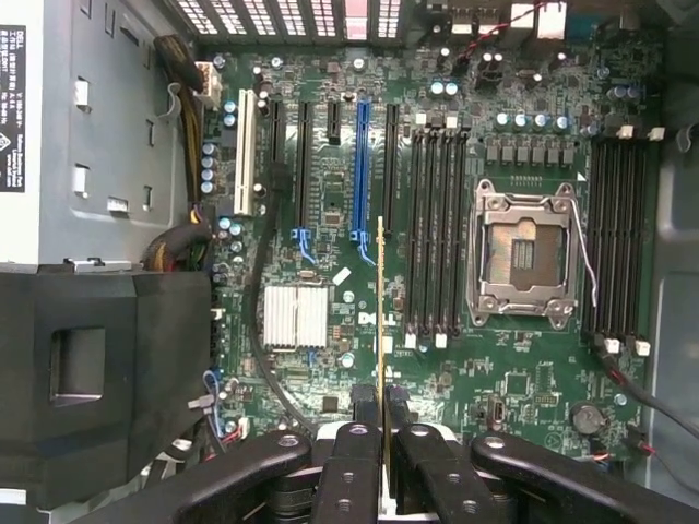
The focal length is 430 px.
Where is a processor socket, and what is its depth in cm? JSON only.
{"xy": [525, 242], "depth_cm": 30.1}
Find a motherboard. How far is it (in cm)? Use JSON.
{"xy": [504, 161], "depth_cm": 29.8}
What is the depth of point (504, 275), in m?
0.302
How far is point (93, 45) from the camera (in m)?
0.197
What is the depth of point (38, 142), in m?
0.168
